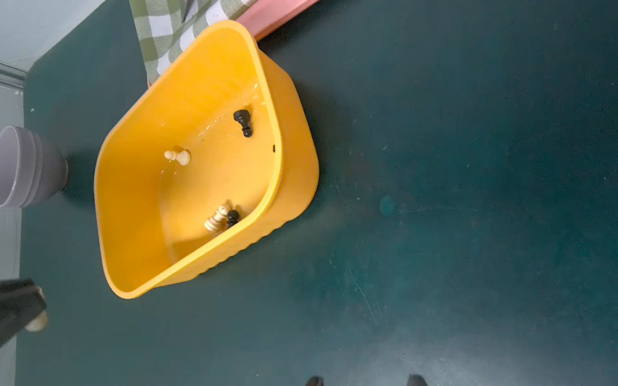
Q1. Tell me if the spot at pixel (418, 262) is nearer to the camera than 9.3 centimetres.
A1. No

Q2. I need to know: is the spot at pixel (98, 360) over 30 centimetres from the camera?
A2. Yes

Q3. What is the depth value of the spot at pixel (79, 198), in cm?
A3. Approximately 55.9 centimetres.

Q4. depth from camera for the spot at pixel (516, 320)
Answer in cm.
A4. Approximately 17.7 centimetres.

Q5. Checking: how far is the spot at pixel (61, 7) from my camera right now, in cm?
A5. Approximately 61.5 centimetres.

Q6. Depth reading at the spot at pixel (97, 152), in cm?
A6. It's about 54.5 centimetres away.

